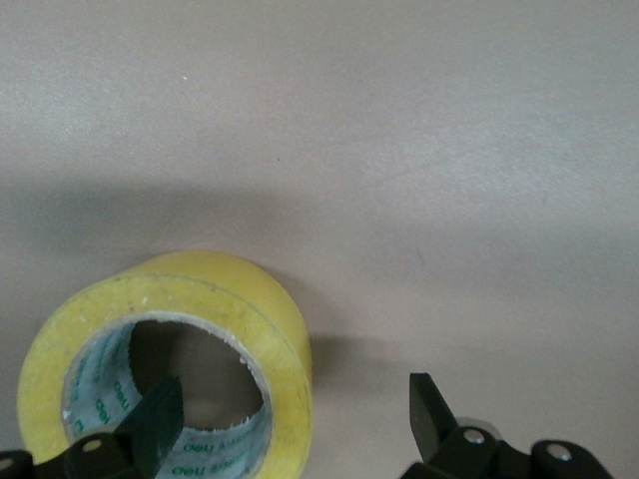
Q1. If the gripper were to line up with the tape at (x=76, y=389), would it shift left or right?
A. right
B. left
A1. B. left

